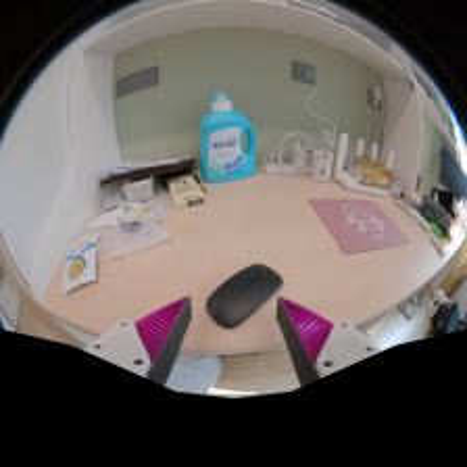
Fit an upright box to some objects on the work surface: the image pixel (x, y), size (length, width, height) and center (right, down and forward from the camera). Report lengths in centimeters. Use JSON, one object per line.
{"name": "black computer mouse", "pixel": [238, 297], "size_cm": [10.1, 5.1, 2.4], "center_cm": [1.5, 8.1, 22.9]}

